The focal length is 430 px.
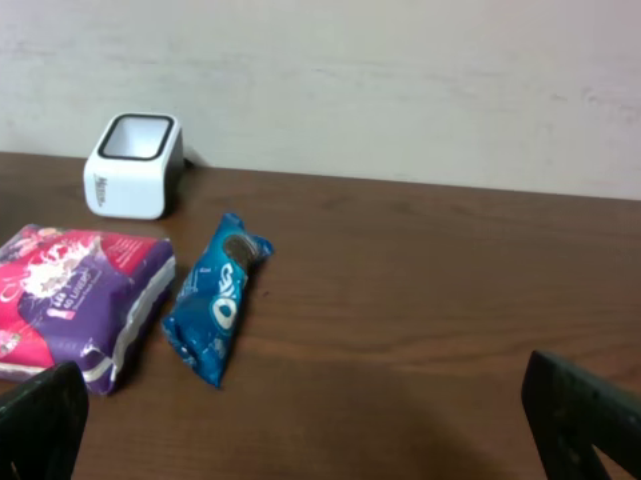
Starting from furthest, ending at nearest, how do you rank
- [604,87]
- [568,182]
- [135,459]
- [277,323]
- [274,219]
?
[568,182], [604,87], [274,219], [277,323], [135,459]

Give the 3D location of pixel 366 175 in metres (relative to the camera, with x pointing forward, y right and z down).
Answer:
(0.606, 0.063, -0.090)

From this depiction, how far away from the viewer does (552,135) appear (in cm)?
57.0

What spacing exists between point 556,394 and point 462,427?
0.22 metres

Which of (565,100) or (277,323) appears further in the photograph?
(565,100)

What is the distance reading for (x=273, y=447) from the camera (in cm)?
25.8

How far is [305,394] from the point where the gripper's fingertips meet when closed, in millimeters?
210

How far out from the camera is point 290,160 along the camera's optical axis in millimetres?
597

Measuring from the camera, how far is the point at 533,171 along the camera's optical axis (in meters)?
0.60

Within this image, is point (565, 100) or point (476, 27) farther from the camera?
point (565, 100)

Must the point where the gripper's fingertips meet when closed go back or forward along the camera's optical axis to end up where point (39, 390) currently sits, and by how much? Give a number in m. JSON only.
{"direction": "back", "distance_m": 0.019}

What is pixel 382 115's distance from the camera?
0.56m

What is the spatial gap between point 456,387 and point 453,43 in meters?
0.40

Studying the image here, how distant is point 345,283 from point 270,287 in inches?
2.70

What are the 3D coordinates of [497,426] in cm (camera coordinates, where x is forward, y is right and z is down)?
(28.5, 11.4, 12.0)

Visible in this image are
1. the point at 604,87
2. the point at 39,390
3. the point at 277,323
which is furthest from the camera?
the point at 604,87

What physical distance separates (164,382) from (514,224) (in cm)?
42.5

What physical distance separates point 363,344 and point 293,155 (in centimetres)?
33.1

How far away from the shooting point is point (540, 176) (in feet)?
1.97

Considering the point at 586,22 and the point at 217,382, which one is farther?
the point at 586,22

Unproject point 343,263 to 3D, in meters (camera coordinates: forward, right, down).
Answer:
(0.428, 0.022, 0.023)

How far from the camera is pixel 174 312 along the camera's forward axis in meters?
0.30

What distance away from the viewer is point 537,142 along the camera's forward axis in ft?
1.88

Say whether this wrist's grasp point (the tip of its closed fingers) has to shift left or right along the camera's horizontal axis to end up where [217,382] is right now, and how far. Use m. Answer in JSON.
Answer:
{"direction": "left", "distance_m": 0.064}

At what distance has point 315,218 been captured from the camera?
1.651 ft

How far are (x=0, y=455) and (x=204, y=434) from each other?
0.21m

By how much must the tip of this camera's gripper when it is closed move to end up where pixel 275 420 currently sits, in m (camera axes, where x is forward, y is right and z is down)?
(0.178, -0.023, 0.080)
